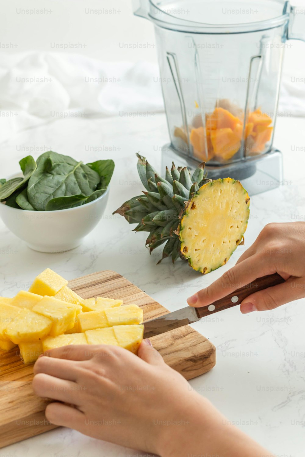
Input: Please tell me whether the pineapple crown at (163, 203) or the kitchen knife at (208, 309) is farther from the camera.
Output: The pineapple crown
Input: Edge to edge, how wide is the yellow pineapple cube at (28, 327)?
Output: Roughly 4.4 centimetres
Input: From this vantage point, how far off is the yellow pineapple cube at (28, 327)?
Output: Roughly 70.1 centimetres
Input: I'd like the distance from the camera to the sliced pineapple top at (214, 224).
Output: Roughly 81.8 centimetres
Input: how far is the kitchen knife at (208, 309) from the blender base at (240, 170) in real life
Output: Roughly 31.7 centimetres
